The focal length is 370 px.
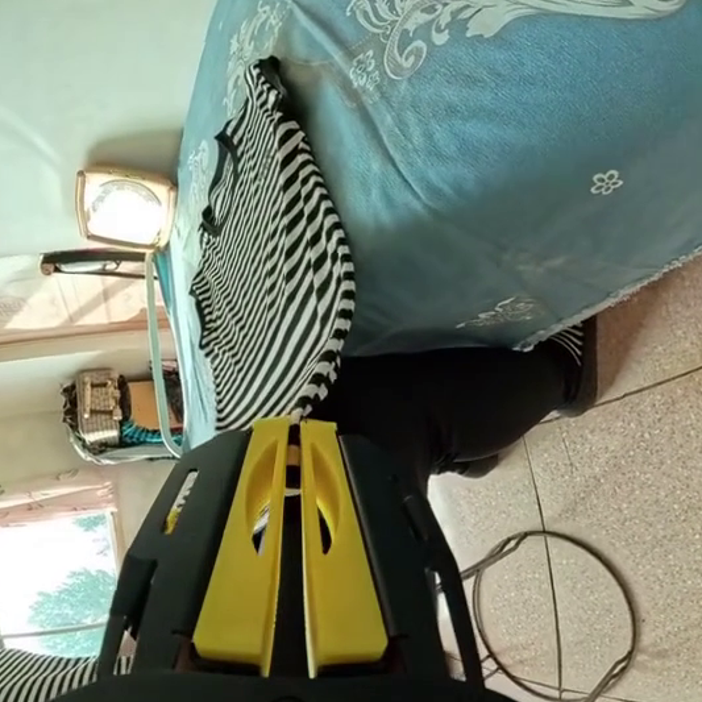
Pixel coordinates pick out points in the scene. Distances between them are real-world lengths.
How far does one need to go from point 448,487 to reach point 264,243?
0.852 metres

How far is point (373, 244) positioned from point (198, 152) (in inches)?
36.70

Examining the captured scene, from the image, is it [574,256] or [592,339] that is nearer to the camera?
[574,256]

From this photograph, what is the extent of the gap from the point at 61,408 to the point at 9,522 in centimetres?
122.6

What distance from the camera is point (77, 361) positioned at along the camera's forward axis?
90.32 inches

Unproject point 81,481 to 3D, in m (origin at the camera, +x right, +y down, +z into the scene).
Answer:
(-2.501, 1.116, 2.662)

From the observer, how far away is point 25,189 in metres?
1.031

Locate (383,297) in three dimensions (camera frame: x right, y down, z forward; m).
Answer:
(0.033, -0.053, 0.367)

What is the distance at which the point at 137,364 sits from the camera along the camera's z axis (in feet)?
8.769

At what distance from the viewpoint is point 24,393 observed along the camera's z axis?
235.5 cm

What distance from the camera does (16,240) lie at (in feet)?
3.973

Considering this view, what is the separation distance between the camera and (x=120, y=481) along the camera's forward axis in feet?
9.479

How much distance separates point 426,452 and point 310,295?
0.240 metres

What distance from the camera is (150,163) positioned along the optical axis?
1.228 m

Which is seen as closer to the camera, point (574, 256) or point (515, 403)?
point (574, 256)

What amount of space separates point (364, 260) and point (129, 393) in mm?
2948

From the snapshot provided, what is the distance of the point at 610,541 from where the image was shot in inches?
24.17

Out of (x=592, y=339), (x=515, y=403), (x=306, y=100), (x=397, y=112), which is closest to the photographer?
(x=397, y=112)

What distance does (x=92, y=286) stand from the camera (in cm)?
181.3

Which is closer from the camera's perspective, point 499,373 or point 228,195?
point 499,373

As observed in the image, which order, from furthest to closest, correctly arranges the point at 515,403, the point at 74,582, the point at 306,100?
1. the point at 74,582
2. the point at 515,403
3. the point at 306,100

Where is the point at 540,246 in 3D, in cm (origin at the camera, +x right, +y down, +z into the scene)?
(16.2, -9.4, 29.8)

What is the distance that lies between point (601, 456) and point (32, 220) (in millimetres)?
2081
